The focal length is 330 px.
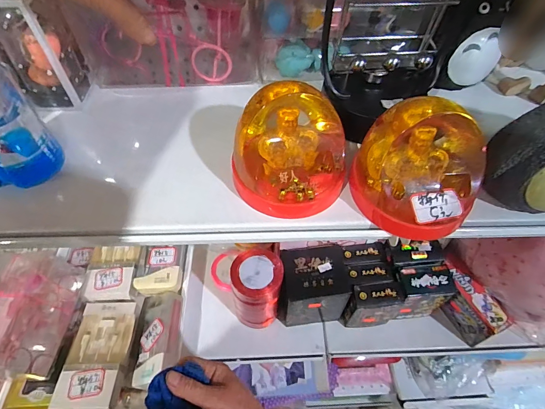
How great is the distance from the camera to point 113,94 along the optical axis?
0.36m

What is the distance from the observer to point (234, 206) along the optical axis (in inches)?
10.68

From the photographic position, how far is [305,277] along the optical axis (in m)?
0.53

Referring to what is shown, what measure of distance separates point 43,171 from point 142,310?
379mm

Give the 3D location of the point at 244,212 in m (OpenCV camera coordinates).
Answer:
(-0.022, 0.007, 0.268)

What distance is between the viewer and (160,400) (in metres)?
0.36

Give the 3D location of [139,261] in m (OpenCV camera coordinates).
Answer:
(-0.246, 0.106, 0.618)

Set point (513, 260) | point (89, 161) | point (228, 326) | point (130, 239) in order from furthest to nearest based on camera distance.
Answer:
point (228, 326), point (513, 260), point (89, 161), point (130, 239)

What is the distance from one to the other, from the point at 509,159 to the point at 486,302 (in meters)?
0.40

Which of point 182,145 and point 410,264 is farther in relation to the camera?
point 410,264

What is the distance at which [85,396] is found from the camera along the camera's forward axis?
481mm

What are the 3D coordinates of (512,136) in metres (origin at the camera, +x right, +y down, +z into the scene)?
(0.182, -0.052, 0.247)

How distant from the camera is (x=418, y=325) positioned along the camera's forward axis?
668 mm

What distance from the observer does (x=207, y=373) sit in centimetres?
39.4

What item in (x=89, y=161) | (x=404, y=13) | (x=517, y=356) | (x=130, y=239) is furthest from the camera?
(x=517, y=356)

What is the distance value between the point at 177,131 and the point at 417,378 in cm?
86.0

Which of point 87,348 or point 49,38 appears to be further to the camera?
point 87,348

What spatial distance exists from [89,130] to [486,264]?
576mm

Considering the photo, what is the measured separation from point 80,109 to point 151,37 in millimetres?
111

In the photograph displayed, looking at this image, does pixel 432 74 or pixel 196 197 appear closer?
pixel 196 197

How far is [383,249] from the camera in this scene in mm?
576

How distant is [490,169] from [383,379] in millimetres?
785

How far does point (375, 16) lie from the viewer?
1.100 ft
